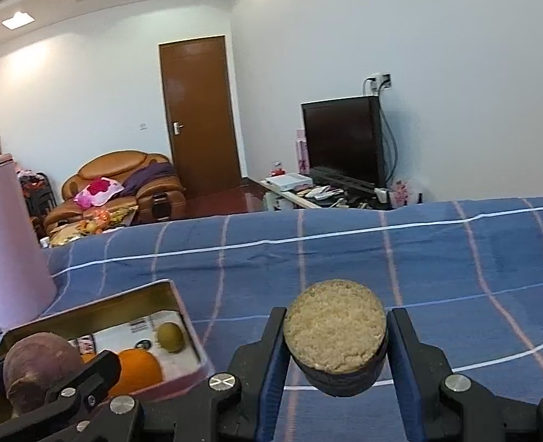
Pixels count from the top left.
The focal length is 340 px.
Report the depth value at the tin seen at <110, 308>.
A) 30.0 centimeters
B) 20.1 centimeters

A

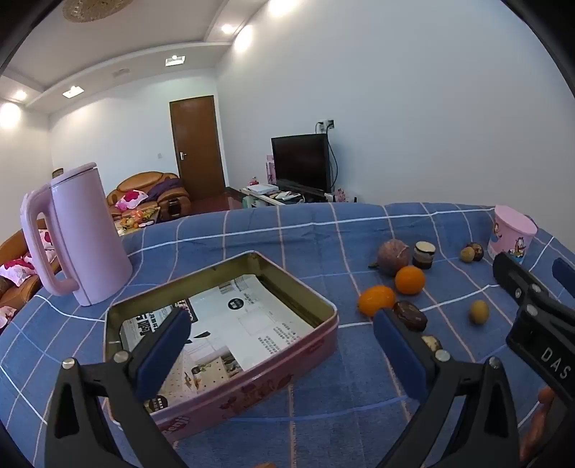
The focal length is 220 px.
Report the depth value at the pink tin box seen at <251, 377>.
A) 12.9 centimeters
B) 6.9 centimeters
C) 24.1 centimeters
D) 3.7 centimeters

A

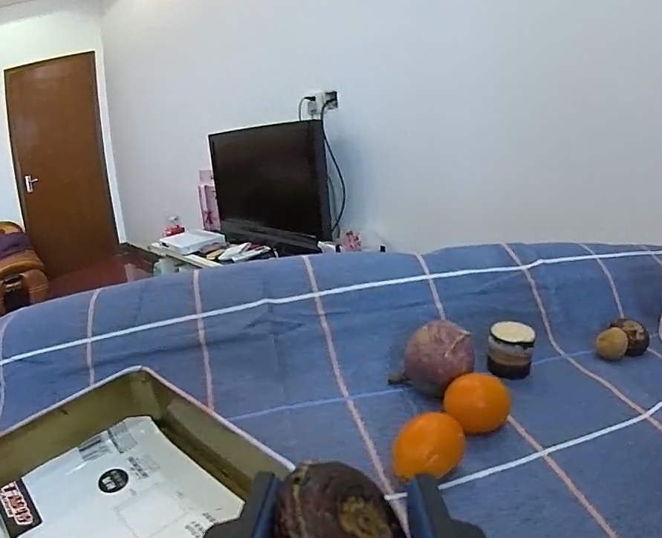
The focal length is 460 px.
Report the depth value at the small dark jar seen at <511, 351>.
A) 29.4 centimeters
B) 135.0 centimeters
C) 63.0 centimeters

A

